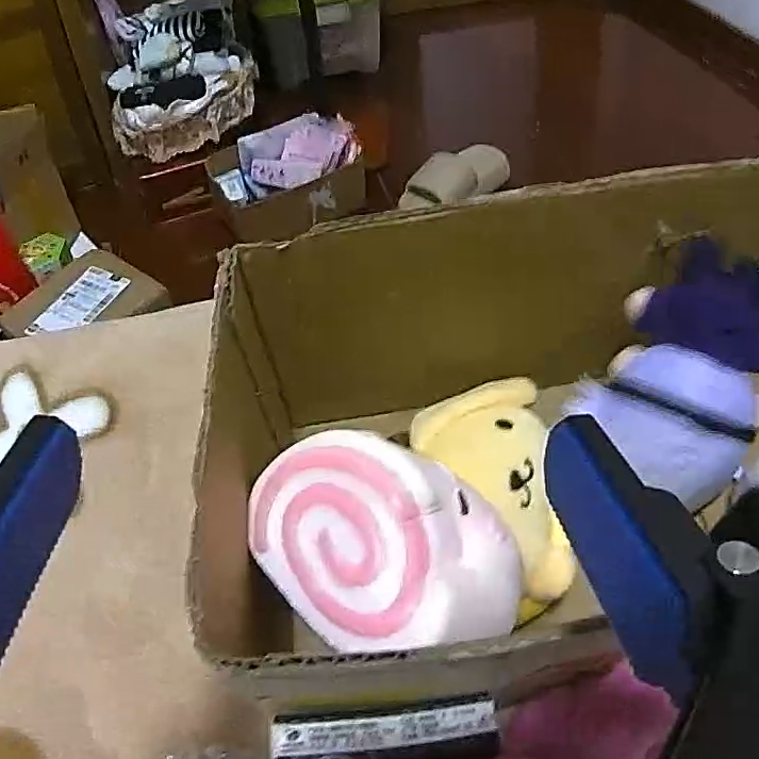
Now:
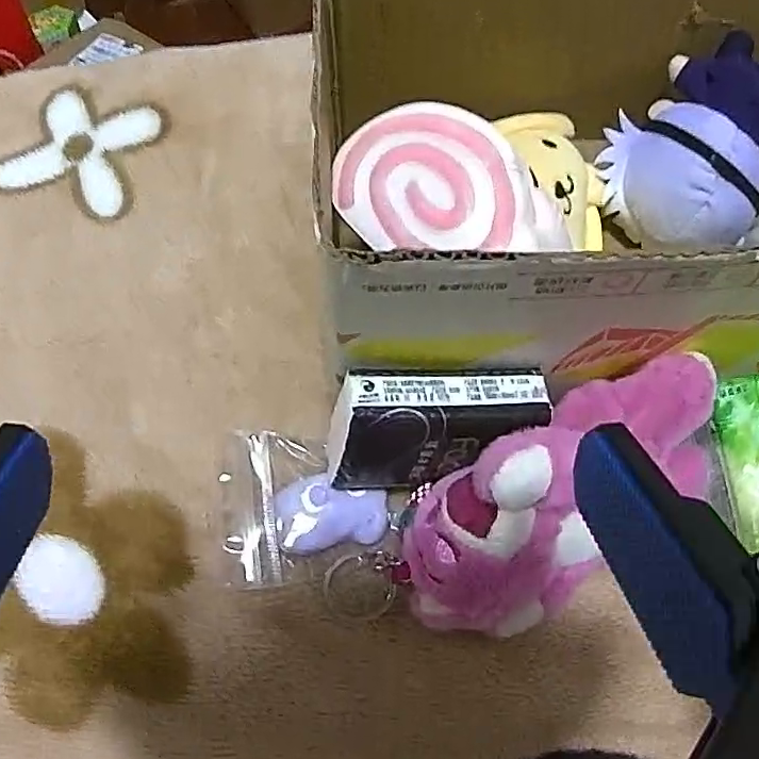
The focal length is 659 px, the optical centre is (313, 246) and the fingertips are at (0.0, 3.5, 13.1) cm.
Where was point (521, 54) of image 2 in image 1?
[464, 321]
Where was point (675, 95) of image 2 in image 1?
[641, 338]
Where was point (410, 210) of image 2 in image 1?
[322, 563]
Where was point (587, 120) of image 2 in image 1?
[553, 375]
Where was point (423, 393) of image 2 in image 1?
[352, 738]
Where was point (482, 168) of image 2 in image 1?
[392, 515]
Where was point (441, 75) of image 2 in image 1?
[377, 360]
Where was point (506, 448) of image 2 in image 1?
out of view
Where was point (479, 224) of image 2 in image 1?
[390, 581]
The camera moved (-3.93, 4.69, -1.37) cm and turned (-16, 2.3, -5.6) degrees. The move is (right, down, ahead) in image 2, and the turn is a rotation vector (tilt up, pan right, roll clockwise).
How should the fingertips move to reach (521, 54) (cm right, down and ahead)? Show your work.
In image 1: (464, 321)
Lens distortion: too large to triangulate
Estimated depth ~ 26.7 cm
Right of the camera ~ 9.0 cm
Down from the camera ~ -8.3 cm
Offset = (right, down, depth) - fingertips = (9.0, -8.3, 26.7) - (0.0, 3.5, 13.1) = (9.0, -11.8, 13.6) cm
Is that point where the fingertips would close? no
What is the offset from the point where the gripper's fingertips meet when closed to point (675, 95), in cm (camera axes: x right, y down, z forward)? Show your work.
In image 1: (641, 338)
Lens distortion: too large to triangulate
Estimated depth ~ 27.9 cm
Right of the camera ~ 17.6 cm
Down from the camera ~ -7.4 cm
Offset = (right, down, depth) - fingertips = (17.6, -7.4, 27.9) - (0.0, 3.5, 13.1) = (17.6, -10.9, 14.8) cm
Is that point where the fingertips would close? no
